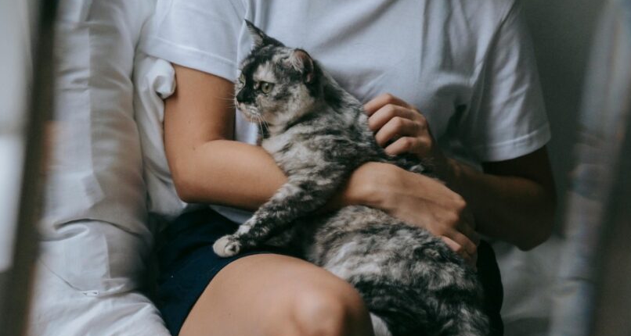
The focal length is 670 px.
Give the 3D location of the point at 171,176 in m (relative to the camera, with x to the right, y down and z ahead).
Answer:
(-0.20, 0.01, 0.94)

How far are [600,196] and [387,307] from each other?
14.6 inches

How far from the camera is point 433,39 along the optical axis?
0.89 m

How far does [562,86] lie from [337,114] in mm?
568

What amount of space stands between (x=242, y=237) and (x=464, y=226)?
284 mm

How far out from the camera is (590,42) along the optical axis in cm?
116

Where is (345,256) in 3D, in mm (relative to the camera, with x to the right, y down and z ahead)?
(36, 106, 803)

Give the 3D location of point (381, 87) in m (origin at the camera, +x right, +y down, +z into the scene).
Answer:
(0.09, -0.11, 0.89)

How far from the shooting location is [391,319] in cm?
72

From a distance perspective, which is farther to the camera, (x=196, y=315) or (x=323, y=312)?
(x=196, y=315)

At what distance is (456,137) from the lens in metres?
1.05

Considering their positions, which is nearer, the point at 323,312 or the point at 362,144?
the point at 323,312

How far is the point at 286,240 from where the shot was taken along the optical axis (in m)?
0.85

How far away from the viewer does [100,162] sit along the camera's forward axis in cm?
91

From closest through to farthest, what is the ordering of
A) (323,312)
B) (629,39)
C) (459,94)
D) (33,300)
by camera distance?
1. (33,300)
2. (629,39)
3. (323,312)
4. (459,94)

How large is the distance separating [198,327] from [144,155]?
0.99 ft

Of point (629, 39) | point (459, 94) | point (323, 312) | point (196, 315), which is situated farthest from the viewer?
point (459, 94)

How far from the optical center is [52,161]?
33 cm

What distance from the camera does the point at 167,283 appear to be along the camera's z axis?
2.87ft

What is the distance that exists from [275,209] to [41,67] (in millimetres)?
542

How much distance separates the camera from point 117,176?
92 centimetres

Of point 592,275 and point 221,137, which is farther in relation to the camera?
point 221,137

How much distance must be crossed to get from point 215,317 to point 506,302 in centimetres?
54
